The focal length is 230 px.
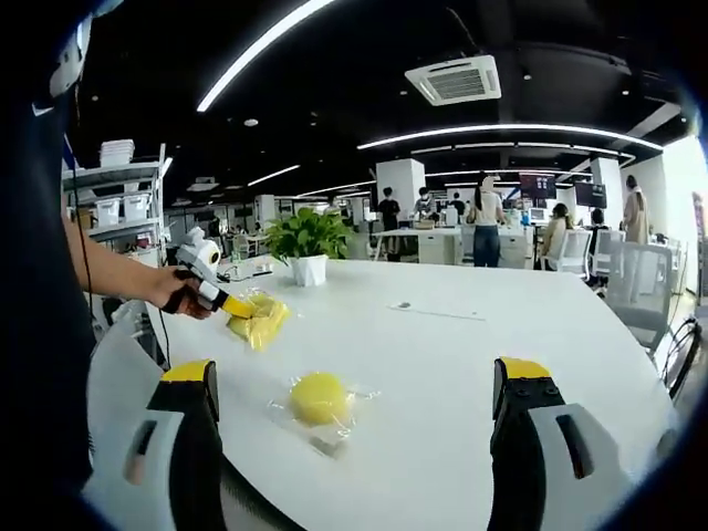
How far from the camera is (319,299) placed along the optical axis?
2.605 ft

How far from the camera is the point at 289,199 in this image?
5.743 m

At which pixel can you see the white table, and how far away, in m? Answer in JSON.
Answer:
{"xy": [465, 365], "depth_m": 0.356}

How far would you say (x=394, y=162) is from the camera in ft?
17.552

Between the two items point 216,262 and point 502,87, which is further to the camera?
point 502,87

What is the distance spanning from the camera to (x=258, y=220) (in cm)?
552.5

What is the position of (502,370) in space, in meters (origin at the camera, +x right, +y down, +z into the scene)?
(0.065, 0.048, 0.080)

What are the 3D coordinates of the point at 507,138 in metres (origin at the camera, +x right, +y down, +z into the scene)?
(3.155, -2.567, 3.612)

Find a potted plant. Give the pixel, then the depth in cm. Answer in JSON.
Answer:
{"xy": [306, 246], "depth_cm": 90.2}

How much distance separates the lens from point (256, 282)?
1084 millimetres

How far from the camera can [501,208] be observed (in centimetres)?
238.7

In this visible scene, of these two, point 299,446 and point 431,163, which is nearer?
point 299,446

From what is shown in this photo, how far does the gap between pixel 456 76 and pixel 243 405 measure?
2.684 m

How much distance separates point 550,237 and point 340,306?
238.7cm

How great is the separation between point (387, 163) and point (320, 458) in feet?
19.517

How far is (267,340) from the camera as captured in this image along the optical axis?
13.03 inches

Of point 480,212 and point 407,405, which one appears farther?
point 480,212

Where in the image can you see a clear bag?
(319, 398)

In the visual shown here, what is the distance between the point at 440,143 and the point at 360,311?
5.070 m

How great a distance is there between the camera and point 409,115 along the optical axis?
124.90 inches
